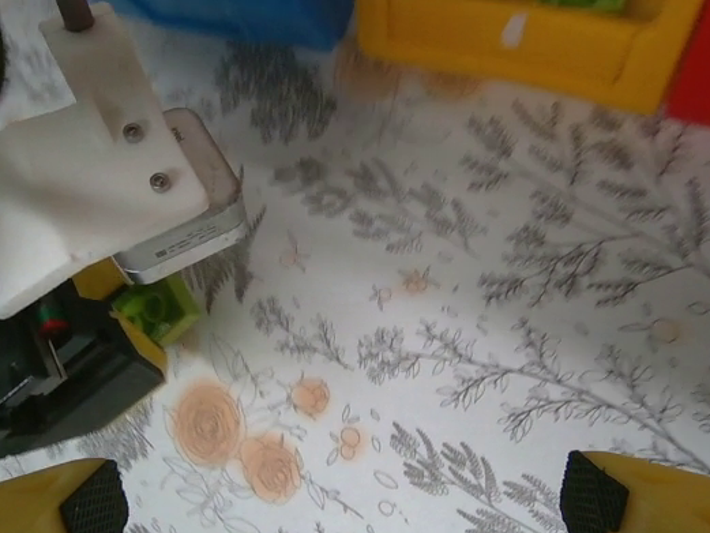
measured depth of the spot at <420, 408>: 22cm
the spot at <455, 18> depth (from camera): 20cm
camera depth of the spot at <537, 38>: 19cm
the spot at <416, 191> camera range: 24cm
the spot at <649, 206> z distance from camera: 21cm
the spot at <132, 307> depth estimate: 24cm
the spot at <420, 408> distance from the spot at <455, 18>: 16cm
